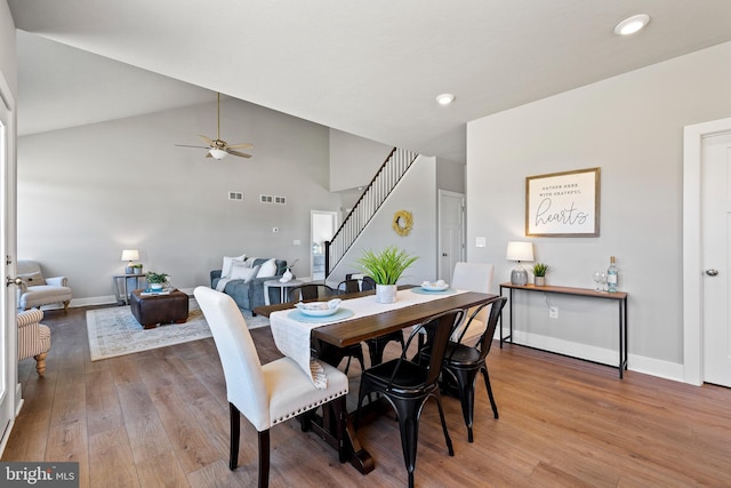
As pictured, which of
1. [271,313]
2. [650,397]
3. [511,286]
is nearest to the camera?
[271,313]

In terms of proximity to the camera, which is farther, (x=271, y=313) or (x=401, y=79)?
(x=401, y=79)

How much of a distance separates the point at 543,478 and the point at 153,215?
7.54 m

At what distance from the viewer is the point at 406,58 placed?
8.99ft

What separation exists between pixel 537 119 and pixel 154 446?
4369 millimetres

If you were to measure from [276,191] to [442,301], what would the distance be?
7.04 metres

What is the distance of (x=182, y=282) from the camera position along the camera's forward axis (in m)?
7.07

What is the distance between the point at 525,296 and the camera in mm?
3734

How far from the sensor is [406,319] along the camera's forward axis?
1873 mm

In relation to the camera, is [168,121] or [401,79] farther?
[168,121]

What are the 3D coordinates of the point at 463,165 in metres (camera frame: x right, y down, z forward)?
(1.90, -1.53, 6.36)

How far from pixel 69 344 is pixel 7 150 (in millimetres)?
2792

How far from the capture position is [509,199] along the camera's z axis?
12.6 feet

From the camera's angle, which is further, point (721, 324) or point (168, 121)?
point (168, 121)

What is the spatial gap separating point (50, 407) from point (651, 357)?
4.94 m

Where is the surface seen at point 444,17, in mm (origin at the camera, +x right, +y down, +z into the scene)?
(541, -1541, 2229)

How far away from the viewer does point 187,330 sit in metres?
4.45

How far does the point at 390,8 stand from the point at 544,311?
3.25 metres

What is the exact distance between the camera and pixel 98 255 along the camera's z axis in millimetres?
6191

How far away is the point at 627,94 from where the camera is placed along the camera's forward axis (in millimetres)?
3006

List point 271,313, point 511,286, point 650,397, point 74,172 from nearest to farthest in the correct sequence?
point 271,313 < point 650,397 < point 511,286 < point 74,172

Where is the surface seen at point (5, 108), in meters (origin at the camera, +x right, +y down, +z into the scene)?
(-2.31, -0.87, 2.09)

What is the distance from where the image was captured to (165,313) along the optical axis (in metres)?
4.65
